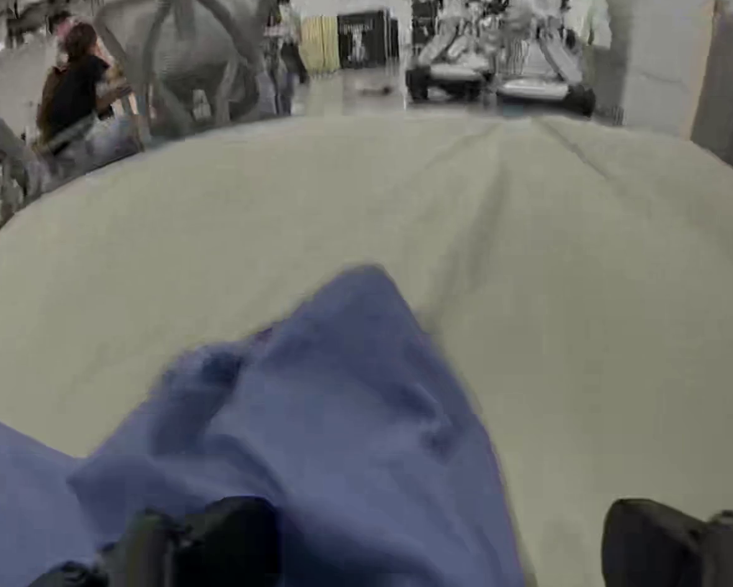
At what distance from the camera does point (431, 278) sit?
209 millimetres

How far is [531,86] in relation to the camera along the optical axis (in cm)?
201.6

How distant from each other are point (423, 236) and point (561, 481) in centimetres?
18.4

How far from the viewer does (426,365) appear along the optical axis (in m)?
0.20

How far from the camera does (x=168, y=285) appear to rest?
0.819 feet

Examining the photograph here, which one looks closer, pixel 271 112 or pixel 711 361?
pixel 711 361

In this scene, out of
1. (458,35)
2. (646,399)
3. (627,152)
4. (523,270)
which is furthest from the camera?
(458,35)

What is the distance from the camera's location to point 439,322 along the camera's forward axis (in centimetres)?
17.9

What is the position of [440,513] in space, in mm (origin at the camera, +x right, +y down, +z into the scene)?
(28, 94, 129)

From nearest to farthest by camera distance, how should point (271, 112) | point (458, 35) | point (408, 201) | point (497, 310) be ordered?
point (497, 310), point (408, 201), point (271, 112), point (458, 35)

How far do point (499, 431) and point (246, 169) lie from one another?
1.433ft

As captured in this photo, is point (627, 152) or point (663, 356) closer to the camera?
point (663, 356)

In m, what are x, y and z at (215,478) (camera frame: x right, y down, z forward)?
(-0.078, 0.086, 0.150)

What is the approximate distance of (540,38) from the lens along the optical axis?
185.2 centimetres

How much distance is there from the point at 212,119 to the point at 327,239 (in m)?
0.97

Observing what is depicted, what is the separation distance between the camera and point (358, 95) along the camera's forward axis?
368.2 cm

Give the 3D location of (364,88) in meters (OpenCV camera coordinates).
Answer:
(-0.129, -2.548, 4.009)

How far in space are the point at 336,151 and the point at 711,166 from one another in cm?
61.6

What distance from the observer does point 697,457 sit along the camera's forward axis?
92 millimetres

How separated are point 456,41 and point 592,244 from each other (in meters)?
3.47

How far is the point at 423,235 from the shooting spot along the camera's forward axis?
0.25 meters

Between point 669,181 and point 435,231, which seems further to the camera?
point 669,181

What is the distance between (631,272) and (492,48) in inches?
139.08
